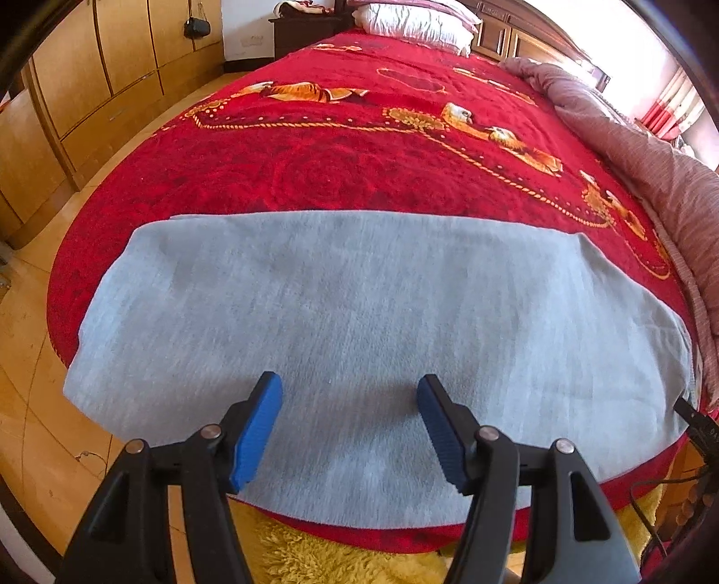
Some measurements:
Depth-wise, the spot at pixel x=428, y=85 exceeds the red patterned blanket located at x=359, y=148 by 17.5 cm.
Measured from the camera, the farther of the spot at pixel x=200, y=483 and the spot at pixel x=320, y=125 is the spot at pixel x=320, y=125.
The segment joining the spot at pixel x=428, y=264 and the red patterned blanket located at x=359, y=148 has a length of 14.0 cm.
